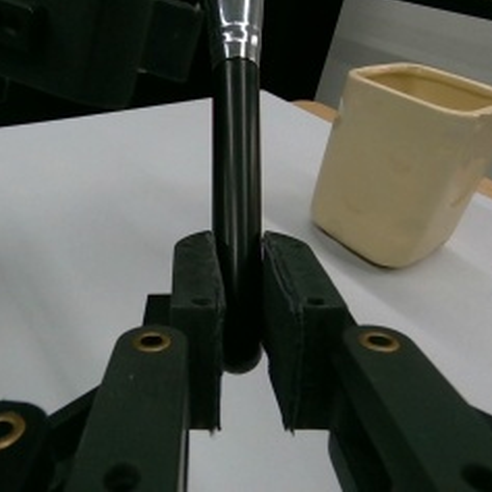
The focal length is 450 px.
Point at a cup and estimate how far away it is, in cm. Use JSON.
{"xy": [424, 121], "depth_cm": 23.9}
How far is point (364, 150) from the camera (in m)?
0.272
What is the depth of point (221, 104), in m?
0.096
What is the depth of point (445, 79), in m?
0.295
